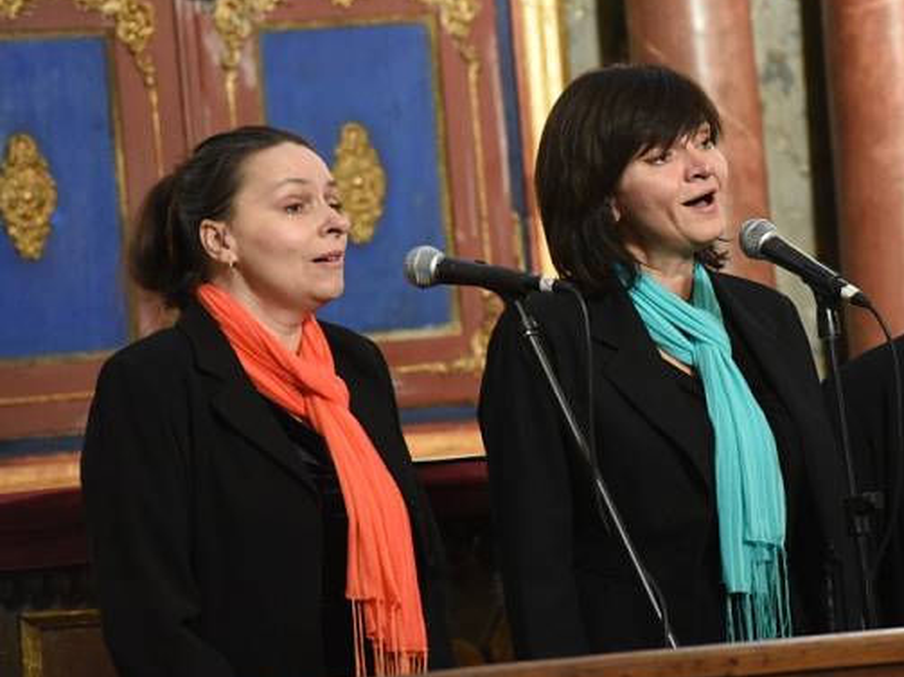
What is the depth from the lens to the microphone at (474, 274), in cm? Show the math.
Opposite edges: (404, 265), (561, 282)
True size across the view ≈ 22.7 cm
Size in pixels = √((561 - 404)² + (282 - 265)²) = 158 px
Focal length ≈ 4730 px
Depth = focal length · true size / size in pixels = 4730 · 22.7 / 158 = 679.6 cm
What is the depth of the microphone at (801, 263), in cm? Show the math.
Opposite edges: (739, 231), (870, 302)
True size across the view ≈ 21.7 cm
Size in pixels = √((870 - 739)² + (302 - 231)²) = 149 px
Depth = focal length · true size / size in pixels = 4730 · 21.7 / 149 = 688.9 cm
